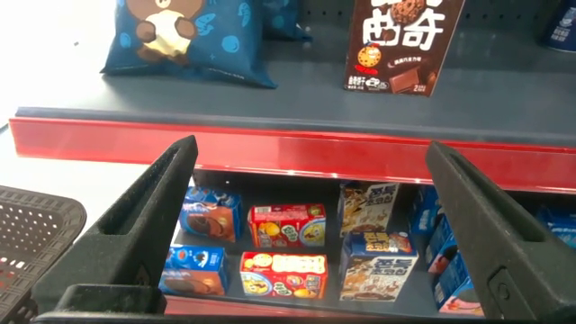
Where in the image do you see a red lip, and how far from the camera (in millimetres)?
Answer: (90, 139), 281 mm
How far apart are the surface at (401, 296) and the surface at (266, 85) in real space, point to point?
Answer: Just about 462 mm.
From the camera's point of view, is the surface at (101, 263) or the surface at (371, 272) farther away?
Answer: The surface at (371, 272) is further.
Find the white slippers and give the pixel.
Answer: I can't see the white slippers here.
